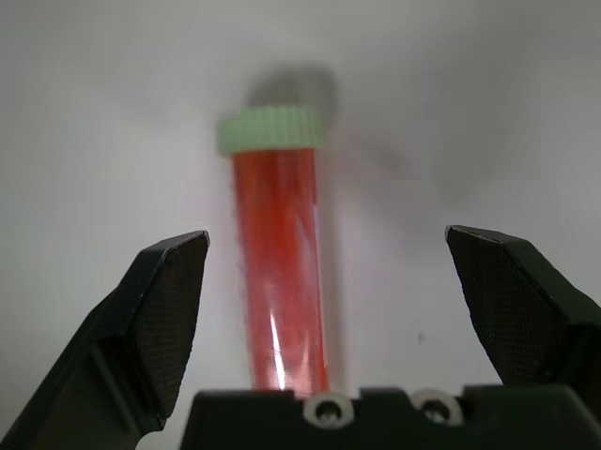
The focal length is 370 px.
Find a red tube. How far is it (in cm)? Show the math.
Pixel: (276, 199)
Edges: (245, 275), (317, 271)
Size in the image = √((317 - 245)² + (275 - 271)²) = 72 px
Actual size ≈ 2.3 cm
Depth = focal length × actual size / size in the image = 370 × 2.3 / 72 = 11.8 cm
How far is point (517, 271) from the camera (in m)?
0.071
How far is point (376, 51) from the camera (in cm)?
11.7
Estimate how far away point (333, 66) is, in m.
0.121
